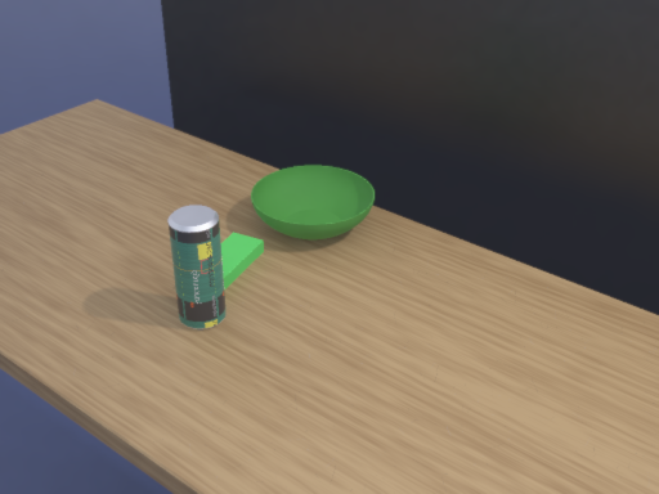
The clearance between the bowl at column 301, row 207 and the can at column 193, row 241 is 13.1 cm.
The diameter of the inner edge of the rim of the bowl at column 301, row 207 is 15.9 cm.
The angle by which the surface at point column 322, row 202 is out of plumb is 58°.
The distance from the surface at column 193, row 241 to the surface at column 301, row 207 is 31.1 cm.
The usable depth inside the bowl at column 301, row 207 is 4.6 cm.
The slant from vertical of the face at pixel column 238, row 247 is 90°.
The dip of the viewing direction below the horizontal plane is 32°.
